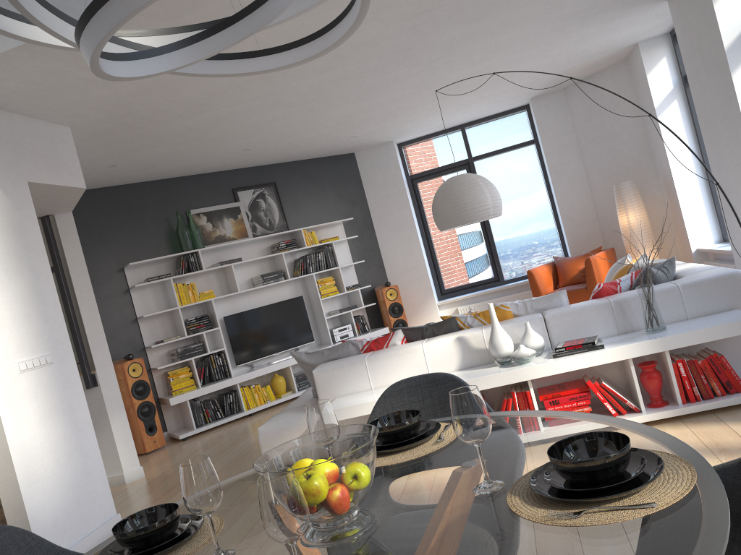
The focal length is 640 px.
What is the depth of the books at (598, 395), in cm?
391.2
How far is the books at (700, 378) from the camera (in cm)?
377.0
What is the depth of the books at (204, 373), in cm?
752.2
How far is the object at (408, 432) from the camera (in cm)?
191.3
